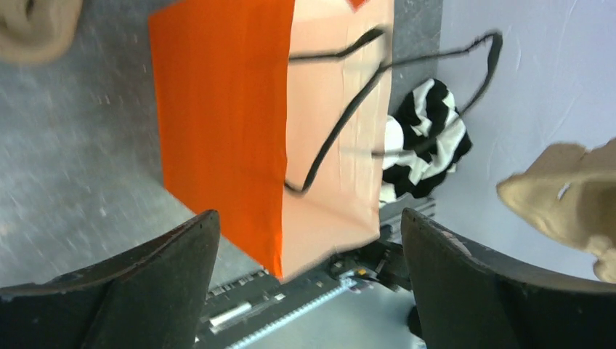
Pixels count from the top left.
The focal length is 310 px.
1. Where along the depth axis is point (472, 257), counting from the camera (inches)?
3.4 inches
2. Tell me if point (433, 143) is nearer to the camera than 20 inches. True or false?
false
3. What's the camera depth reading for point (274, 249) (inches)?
8.5 inches
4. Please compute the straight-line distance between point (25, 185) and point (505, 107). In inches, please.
33.4 inches
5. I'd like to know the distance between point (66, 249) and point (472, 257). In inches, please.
16.9 inches
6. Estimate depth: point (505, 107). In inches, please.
28.0 inches
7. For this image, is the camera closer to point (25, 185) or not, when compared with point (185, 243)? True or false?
false
